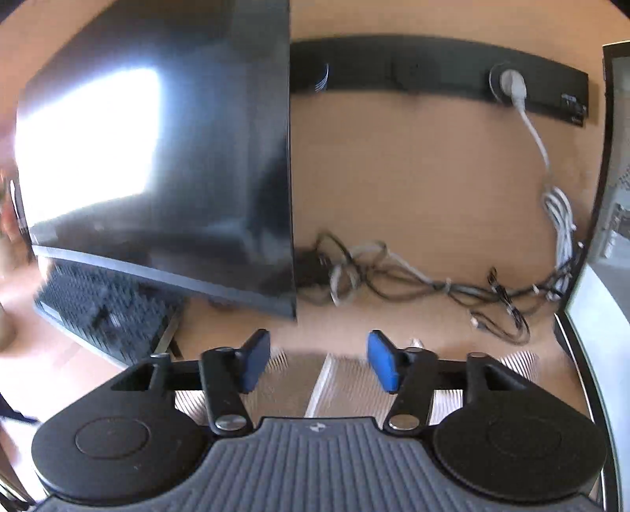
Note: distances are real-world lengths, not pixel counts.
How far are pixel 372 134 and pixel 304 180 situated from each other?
0.377 feet

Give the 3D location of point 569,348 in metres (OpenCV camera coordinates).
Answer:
(0.338, 0.117, 0.291)

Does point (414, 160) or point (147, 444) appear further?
point (414, 160)

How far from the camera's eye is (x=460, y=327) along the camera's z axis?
36.2cm

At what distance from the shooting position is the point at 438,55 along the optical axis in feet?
0.883

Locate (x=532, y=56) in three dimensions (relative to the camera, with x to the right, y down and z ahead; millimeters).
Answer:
(256, -256, 224)

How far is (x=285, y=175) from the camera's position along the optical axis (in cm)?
20.2

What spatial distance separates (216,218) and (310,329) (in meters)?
0.195

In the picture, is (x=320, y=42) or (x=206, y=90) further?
(x=320, y=42)

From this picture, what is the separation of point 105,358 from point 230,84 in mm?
332

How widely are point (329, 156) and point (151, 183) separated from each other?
0.233 metres

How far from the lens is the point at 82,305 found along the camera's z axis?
1.042 feet

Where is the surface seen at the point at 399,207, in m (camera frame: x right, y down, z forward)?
(0.101, -0.078, 0.394)

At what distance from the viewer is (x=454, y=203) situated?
37.2 centimetres

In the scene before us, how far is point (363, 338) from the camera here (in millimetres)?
355

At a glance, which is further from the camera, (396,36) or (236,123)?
(396,36)

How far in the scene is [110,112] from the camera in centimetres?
21.8

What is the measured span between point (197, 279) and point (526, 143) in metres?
0.431

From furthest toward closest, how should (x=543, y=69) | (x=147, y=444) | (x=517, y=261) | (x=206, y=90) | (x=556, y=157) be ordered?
(x=517, y=261) → (x=556, y=157) → (x=543, y=69) → (x=206, y=90) → (x=147, y=444)

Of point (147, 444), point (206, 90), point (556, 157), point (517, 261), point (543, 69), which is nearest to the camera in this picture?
point (147, 444)

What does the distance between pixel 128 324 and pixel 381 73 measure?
446mm

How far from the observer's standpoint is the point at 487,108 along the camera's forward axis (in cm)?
29.6

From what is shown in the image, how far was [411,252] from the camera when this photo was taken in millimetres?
418
